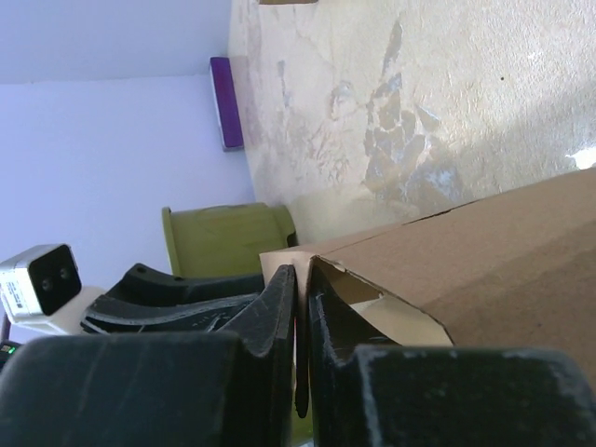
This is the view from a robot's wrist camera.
Depth estimate for the spot at pixel column 423, row 259, please. Report lengths in centimetres. A rough figure will do. -> 11
So how far away from us is the spot at pixel column 254, row 42 in this picture, in centimetres? A rough figure will do. -> 53
Kindly provide the distance between the spot at pixel column 269, row 327 and the spot at pixel column 354, row 92. Report lengths in centimetres. A rough figure will do. -> 23
